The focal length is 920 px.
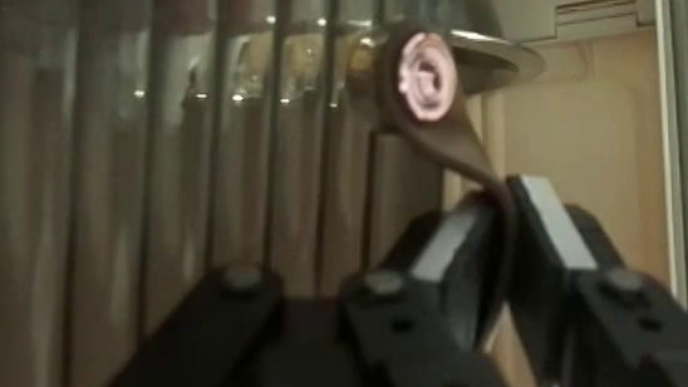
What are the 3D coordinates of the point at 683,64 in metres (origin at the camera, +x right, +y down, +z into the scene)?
(0.118, -0.045, 0.322)

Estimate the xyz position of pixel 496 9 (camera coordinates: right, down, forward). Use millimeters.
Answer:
(64, -77, 385)

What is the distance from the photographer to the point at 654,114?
34.9cm

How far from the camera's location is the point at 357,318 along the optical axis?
0.118 metres

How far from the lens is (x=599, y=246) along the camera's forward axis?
0.145m

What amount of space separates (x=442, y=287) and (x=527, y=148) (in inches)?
10.93

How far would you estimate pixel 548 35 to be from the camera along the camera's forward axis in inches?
15.10

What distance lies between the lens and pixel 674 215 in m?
0.320

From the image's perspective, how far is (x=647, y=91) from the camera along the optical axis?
0.354 m

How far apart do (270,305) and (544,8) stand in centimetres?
29.1

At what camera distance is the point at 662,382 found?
105 mm

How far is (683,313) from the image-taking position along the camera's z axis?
0.125 metres

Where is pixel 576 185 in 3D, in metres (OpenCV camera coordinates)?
(0.094, -0.004, 0.376)

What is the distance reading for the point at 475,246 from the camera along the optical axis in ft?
0.475

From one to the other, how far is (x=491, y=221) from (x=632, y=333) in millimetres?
39
